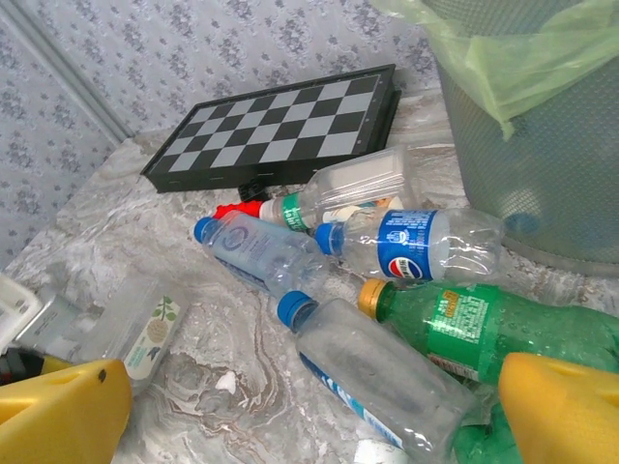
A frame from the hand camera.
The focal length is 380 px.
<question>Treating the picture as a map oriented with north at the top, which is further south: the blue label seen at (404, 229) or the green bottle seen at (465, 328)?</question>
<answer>the green bottle</answer>
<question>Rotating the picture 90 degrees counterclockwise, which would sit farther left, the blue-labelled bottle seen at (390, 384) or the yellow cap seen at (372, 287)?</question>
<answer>the yellow cap</answer>
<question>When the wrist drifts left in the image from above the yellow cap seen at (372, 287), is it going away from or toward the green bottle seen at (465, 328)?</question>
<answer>away from</answer>
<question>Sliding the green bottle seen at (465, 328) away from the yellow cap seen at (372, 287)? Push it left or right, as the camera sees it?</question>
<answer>right</answer>
